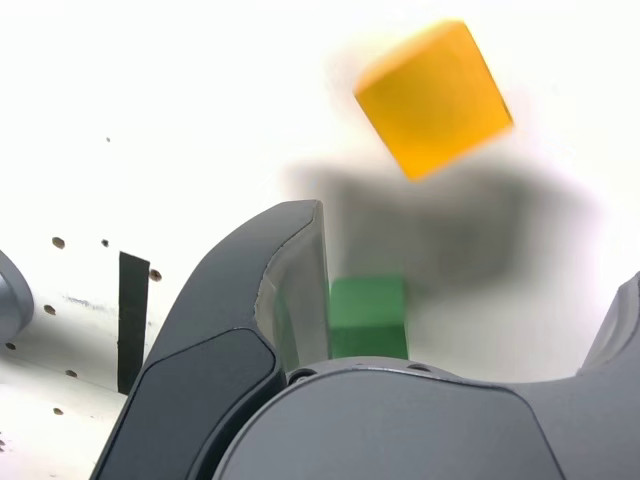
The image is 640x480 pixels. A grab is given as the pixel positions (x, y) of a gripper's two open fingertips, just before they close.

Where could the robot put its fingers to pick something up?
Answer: [[358, 134], [504, 43]]

